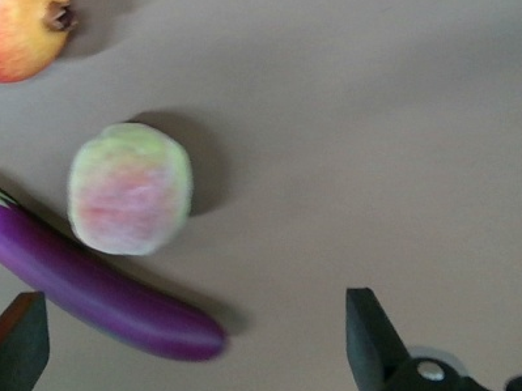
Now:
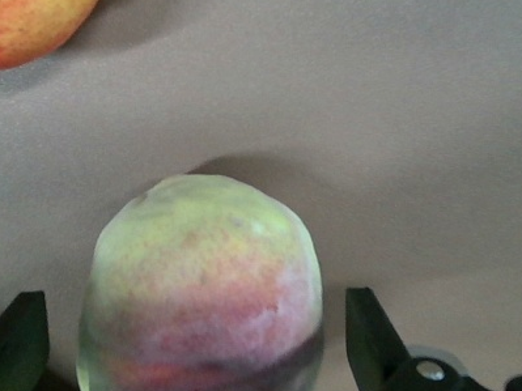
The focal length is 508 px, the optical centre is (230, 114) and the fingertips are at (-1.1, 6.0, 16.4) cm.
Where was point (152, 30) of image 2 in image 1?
[100, 46]
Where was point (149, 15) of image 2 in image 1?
[98, 38]
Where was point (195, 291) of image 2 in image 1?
[108, 178]
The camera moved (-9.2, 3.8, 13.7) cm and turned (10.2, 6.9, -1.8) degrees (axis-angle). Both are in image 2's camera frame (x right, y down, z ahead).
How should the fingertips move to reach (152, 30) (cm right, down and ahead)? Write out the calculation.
Same point in image 1: (100, 46)
Lens distortion: small
Without the rotation = (100, 46) rotated by (-10.2, -6.9, 1.8) degrees = (35, 131)
Parallax in x = 35 − 152 = -117 px
Pixels from centre = 35 − 230 = -195 px
Depth = (focal length × move right − pixels from centre × move ahead) / parallax = (508 × (-9.2) − (-195) × 13.7) / (-117) = (-4673.6 − (-2671.5)) / (-117) = -2002.1 / (-117) = 17.1 cm
Right of the camera = (x − centre x) × depth / focal length = (152 − 230) × 17.1 / 508 = -2.6 cm
Down from the camera = (y − centre y) × depth / focal length = (30 − 114) × 17.1 / 508 = -2.8 cm
From the fingertips = (right, down, depth) − fingertips = (-2.6, -2.8, 17.1) − (-1.1, 6.0, 16.4) = (-1.5, -8.8, 0.7) cm
Between the fingers? no
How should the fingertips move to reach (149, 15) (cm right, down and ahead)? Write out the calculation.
Same point in image 1: (98, 38)
Lens distortion: small
Without the rotation = (98, 38) rotated by (-10.2, -6.9, 1.8) degrees = (33, 123)
Parallax in x = 33 − 149 = -116 px
Pixels from centre = 33 − 230 = -197 px
Depth = (focal length × move right − pixels from centre × move ahead) / parallax = (508 × (-9.2) − (-197) × 13.7) / (-116) = (-4673.6 − (-2698.9)) / (-116) = -1974.7 / (-116) = 17.0 cm
Right of the camera = (x − centre x) × depth / focal length = (149 − 230) × 17.0 / 508 = -2.7 cm
Down from the camera = (y − centre y) × depth / focal length = (15 − 114) × 17.0 / 508 = -3.3 cm
From the fingertips = (right, down, depth) − fingertips = (-2.7, -3.3, 17.0) − (-1.1, 6.0, 16.4) = (-1.6, -9.3, 0.6) cm
Between the fingers? no
